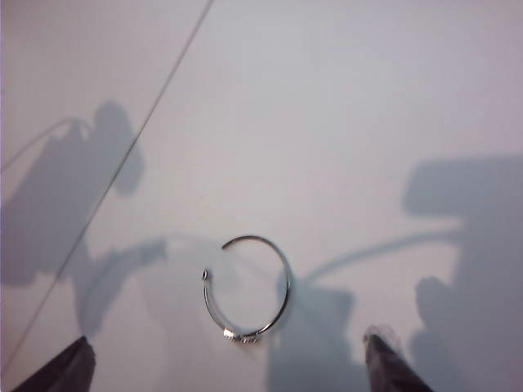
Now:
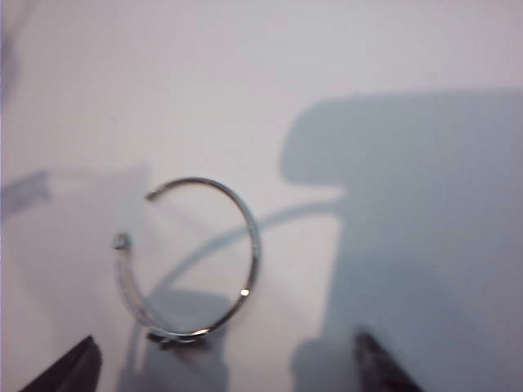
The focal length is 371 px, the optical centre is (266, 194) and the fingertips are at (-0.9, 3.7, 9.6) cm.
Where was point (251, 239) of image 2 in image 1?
[286, 275]
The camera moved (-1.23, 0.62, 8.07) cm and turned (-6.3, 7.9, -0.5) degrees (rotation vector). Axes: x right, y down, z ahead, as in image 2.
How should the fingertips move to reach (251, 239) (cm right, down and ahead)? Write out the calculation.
In image 1: (286, 275)
Lens distortion: small
With the camera's turn undone = (286, 275) rotated by (6.3, -7.9, 0.5) degrees = (234, 233)
Disparity in x = 234 - 251 = -17 px
Pixels from centre = 234 - 266 = -32 px
Depth = (focal length * move right - pixels from centre * move ahead) / disparity = (371 * (-1.23) - (-32) * 8.07) / (-17) = (-456.33 - (-258.24)) / (-17) = -198.09 / (-17) = 11.7 cm
Right of the camera = (x - centre x) * depth / focal length = (251 - 266) * 11.7 / 371 = -0.5 cm
Down from the camera = (y - centre y) * depth / focal length = (239 - 194) * 11.7 / 371 = 1.4 cm
Offset = (right, down, depth) - fingertips = (-0.5, 1.4, 11.7) - (-0.9, 3.7, 9.6) = (0.4, -2.3, 2.1) cm
Would the fingertips close on that exact spot? no
